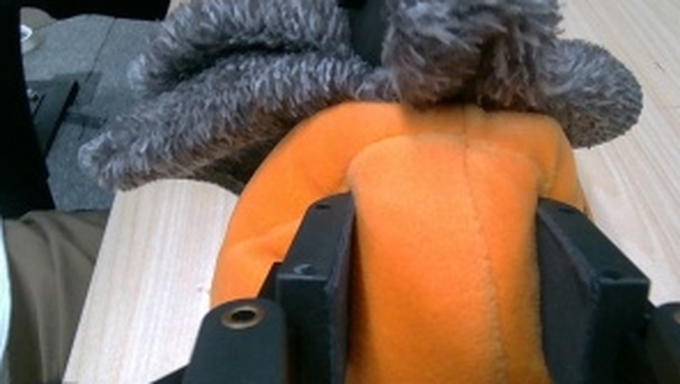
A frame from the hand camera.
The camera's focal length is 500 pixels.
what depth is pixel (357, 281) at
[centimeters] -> 8.5 cm
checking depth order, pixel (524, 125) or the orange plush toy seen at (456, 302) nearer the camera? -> The orange plush toy seen at (456, 302)
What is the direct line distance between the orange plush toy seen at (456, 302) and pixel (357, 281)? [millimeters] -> 17 mm
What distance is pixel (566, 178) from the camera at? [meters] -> 0.121 m
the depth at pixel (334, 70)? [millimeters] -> 116 mm
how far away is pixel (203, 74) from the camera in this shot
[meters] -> 0.131 m
